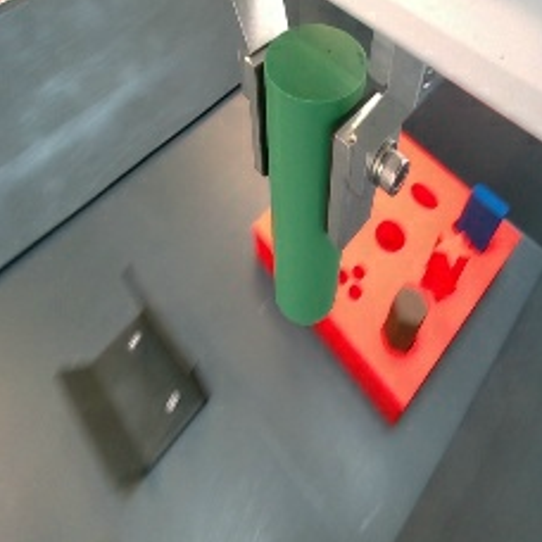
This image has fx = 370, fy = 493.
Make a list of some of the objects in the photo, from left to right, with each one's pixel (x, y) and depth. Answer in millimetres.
red board with holes: [400, 236]; 450 mm
brown peg: [407, 312]; 341 mm
blue block: [483, 210]; 402 mm

